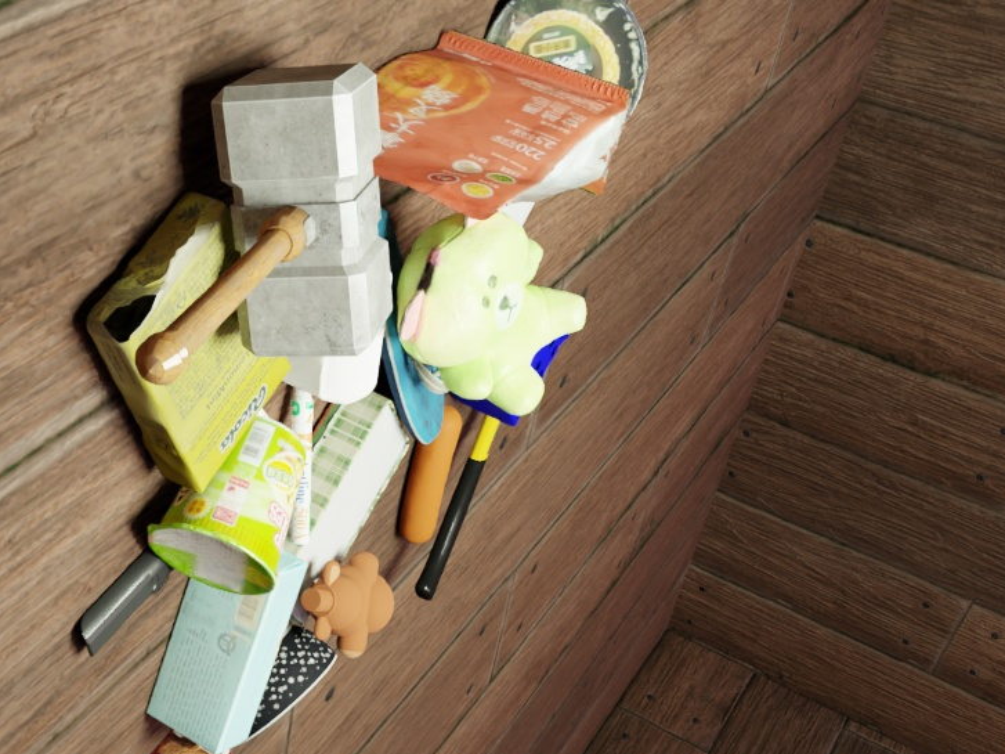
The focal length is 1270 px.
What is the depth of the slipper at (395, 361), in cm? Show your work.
Opposite edges: (379, 220), (441, 425)
Physical span across the line of sight ~ 18.4 cm
Span in the image = sqrt((441 - 379)**2 + (425 - 220)**2) = 214 px
Distance = focal length * physical span / span in the image = 1270 * 18.4 / 214 = 109.2 cm
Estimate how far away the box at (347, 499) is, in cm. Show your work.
Opposite edges: (390, 400), (298, 554)
Physical span across the line of sight ~ 15.8 cm
Span in the image = sqrt((390 - 298)**2 + (554 - 400)**2) = 179 px
Distance = focal length * physical span / span in the image = 1270 * 15.8 / 179 = 112.1 cm
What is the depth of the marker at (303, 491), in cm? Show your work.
Opposite edges: (300, 388), (299, 551)
Physical span across the line of sight ~ 13.1 cm
Span in the image = sqrt((300 - 299)**2 + (551 - 388)**2) = 163 px
Distance = focal length * physical span / span in the image = 1270 * 13.1 / 163 = 102.1 cm
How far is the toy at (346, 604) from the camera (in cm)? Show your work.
Opposite edges: (378, 558), (314, 635)
Physical span across the line of sight ~ 8.7 cm
Span in the image = sqrt((378 - 314)**2 + (635 - 558)**2) = 100 px
Distance = focal length * physical span / span in the image = 1270 * 8.7 / 100 = 110.5 cm
